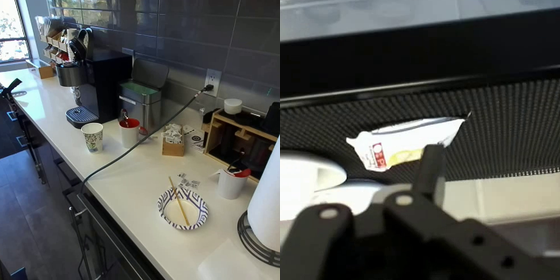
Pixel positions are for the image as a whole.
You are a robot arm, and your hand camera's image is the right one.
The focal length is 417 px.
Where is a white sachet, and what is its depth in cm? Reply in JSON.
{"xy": [411, 137], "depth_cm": 33.2}
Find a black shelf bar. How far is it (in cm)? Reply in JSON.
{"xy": [473, 52], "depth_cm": 28.9}
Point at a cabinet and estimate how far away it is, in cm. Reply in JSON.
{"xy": [519, 120], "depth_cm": 37.1}
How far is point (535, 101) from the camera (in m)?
0.335
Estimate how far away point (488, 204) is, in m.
0.581
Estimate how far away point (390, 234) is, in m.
0.111
